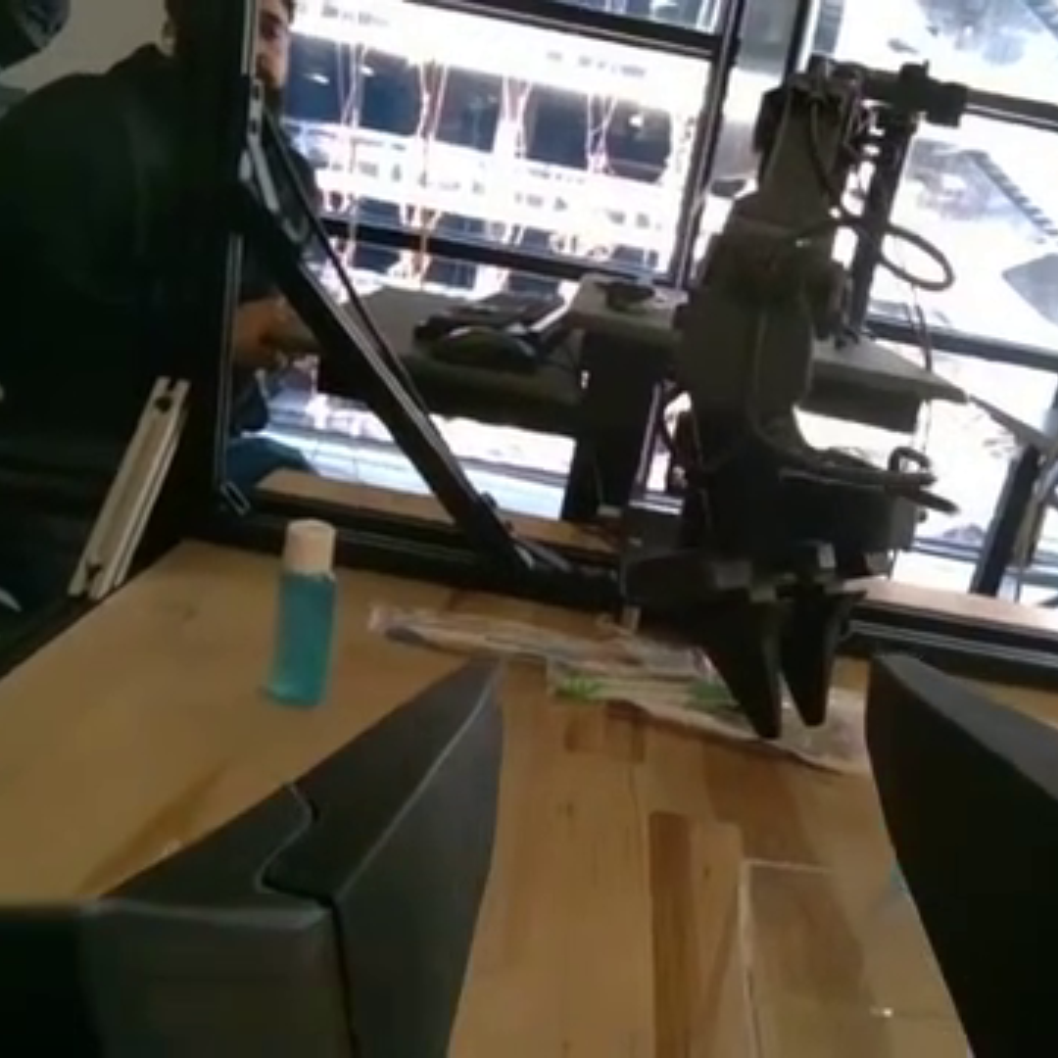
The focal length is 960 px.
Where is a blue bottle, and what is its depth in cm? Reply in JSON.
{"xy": [307, 583], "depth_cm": 46.1}
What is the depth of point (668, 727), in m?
0.526
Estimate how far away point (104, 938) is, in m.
0.035
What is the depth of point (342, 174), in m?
3.408
